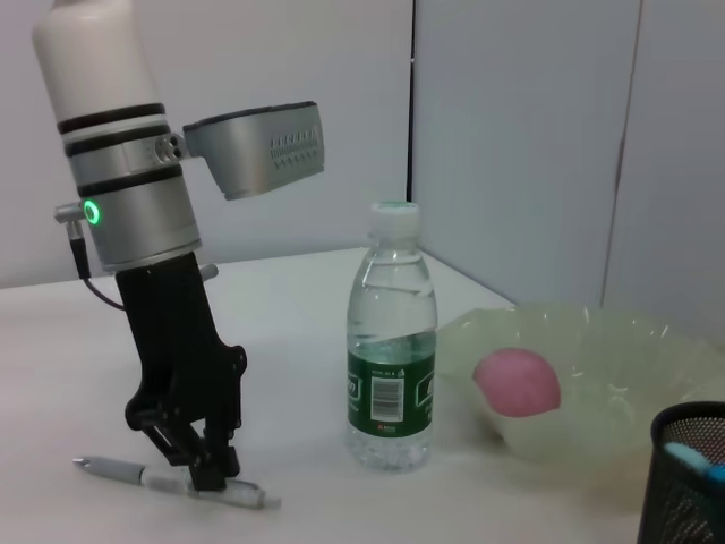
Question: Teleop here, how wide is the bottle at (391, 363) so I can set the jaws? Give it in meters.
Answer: 0.059

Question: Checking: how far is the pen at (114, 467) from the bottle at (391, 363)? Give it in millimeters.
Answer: 197

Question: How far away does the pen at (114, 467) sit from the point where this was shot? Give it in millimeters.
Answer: 459

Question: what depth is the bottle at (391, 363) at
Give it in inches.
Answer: 17.3

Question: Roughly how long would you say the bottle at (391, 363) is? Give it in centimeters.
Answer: 18.2

